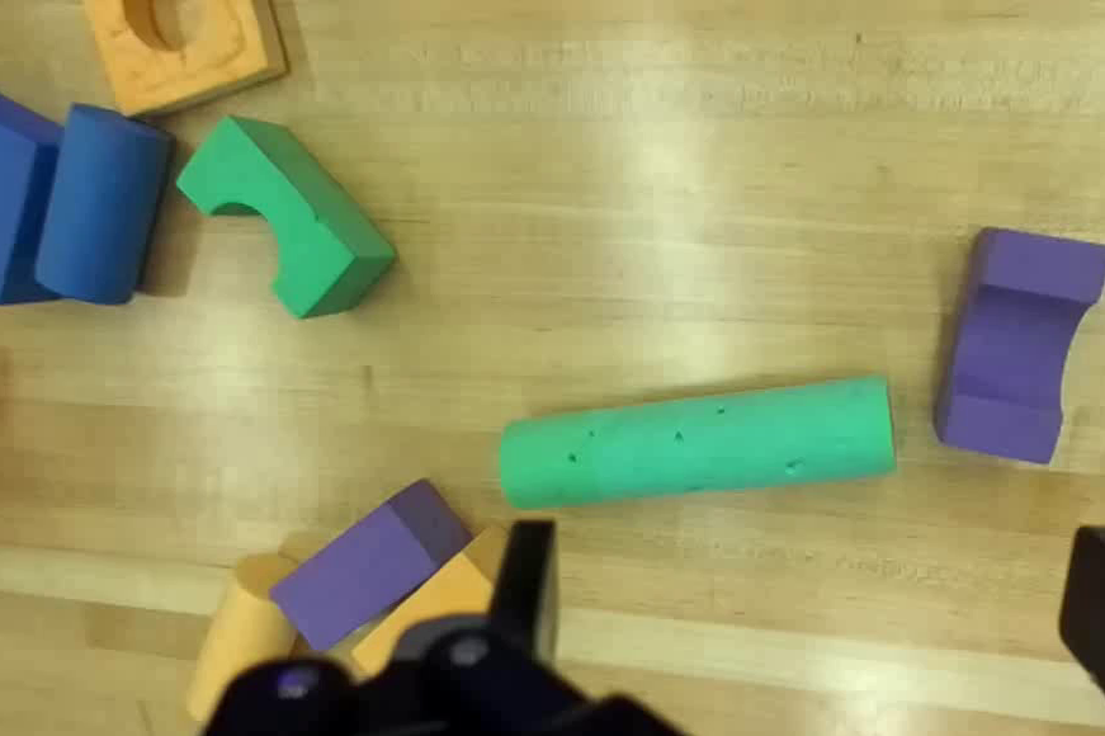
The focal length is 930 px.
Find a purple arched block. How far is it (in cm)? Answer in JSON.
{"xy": [1014, 350], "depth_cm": 33.0}
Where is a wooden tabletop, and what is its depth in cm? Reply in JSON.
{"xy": [643, 292], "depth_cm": 37.8}
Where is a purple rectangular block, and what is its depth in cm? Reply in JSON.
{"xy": [364, 571], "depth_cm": 39.7}
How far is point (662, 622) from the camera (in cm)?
41.3
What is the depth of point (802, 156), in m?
0.352
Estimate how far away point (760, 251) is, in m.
0.364
